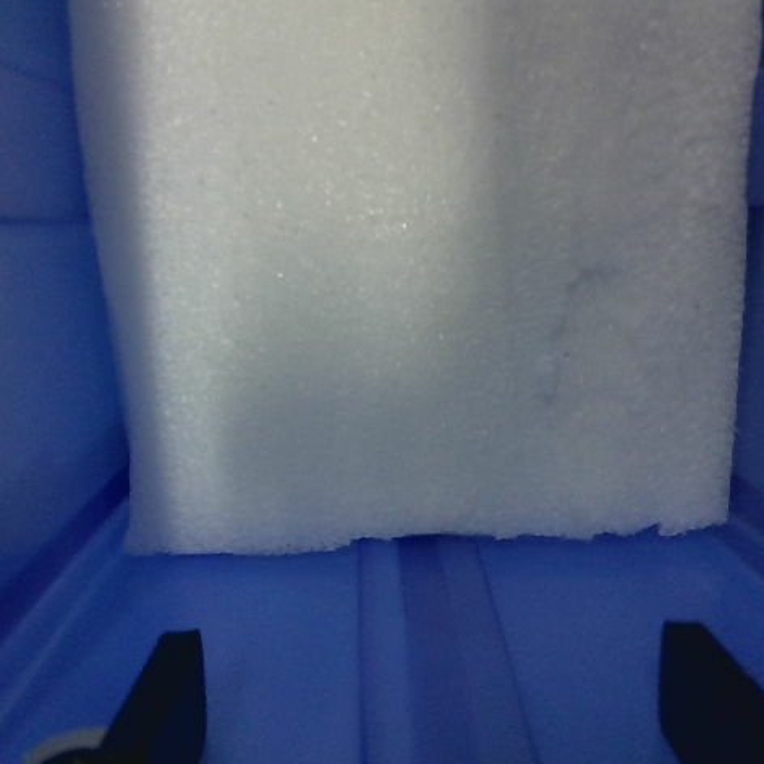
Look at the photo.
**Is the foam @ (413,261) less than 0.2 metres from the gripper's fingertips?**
yep

